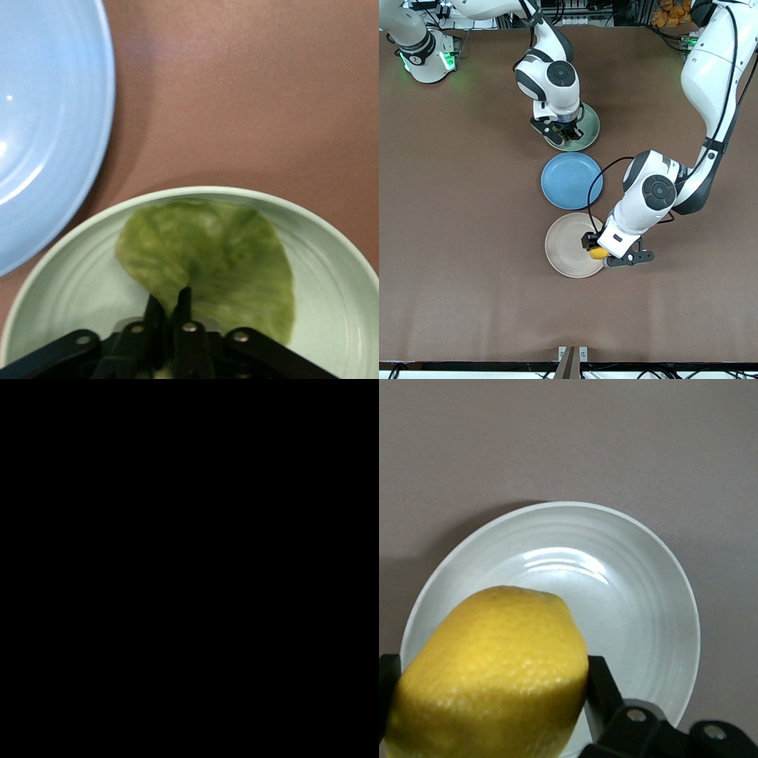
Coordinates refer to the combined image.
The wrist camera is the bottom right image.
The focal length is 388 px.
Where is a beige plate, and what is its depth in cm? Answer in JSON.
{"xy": [644, 590], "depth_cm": 26.3}
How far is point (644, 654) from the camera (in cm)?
27.0
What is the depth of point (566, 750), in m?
0.259
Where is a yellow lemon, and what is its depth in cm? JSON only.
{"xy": [492, 680], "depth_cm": 11.6}
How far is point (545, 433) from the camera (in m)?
0.249
